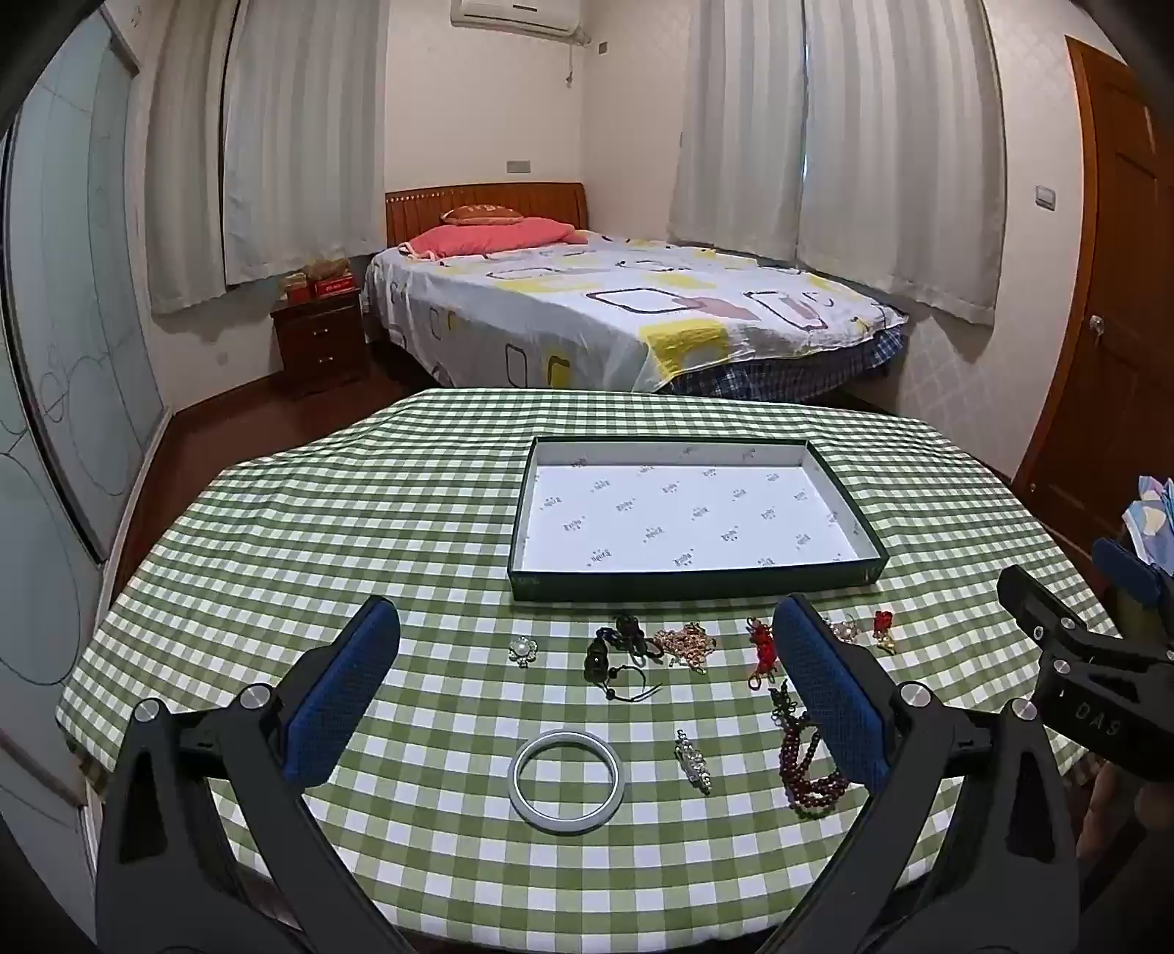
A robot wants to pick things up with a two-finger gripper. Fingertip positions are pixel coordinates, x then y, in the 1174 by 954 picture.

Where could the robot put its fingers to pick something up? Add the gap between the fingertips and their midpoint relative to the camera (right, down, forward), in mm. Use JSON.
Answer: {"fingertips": [[588, 617], [606, 693]], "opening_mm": 67, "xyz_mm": [7, 128, 304]}

